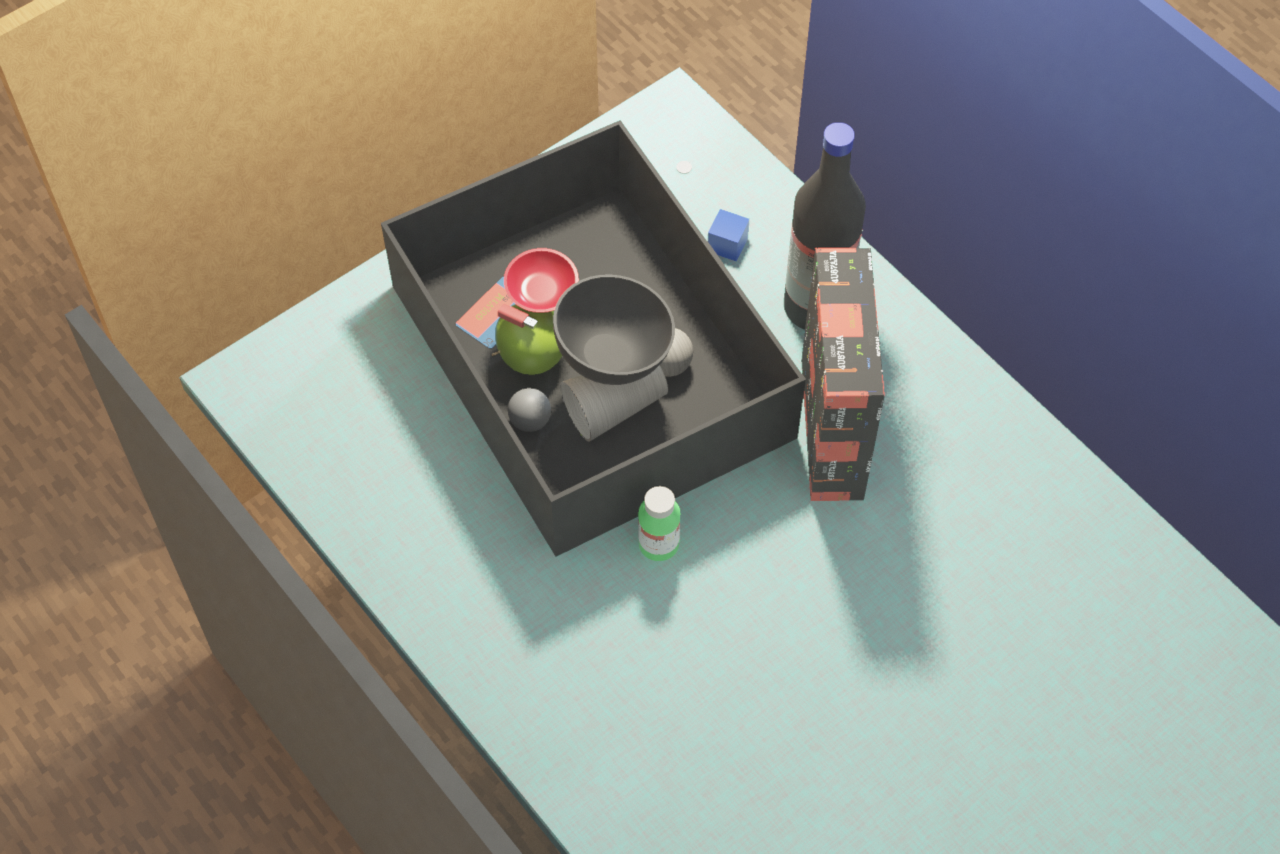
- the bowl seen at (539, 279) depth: 7ft
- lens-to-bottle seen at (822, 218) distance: 7ft
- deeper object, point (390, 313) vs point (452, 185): Point (452, 185)
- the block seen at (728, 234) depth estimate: 7ft
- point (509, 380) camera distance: 7ft
